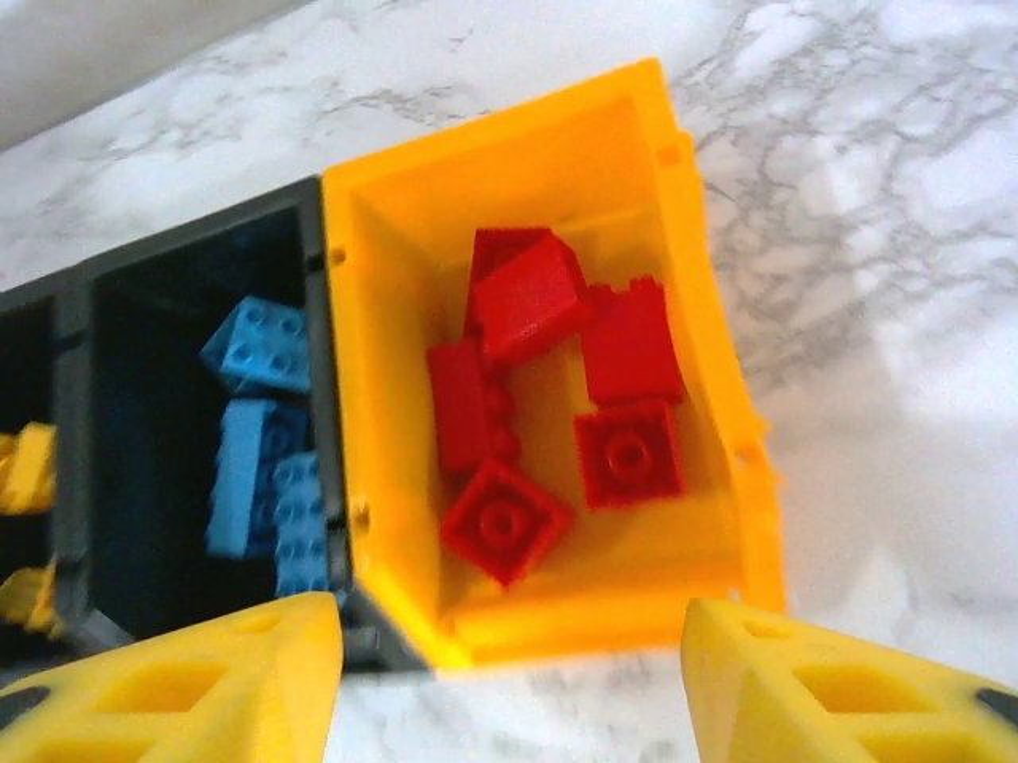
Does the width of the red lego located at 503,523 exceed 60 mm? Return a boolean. false
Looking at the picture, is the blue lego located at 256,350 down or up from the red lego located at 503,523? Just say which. up
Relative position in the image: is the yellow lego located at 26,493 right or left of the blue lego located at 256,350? left
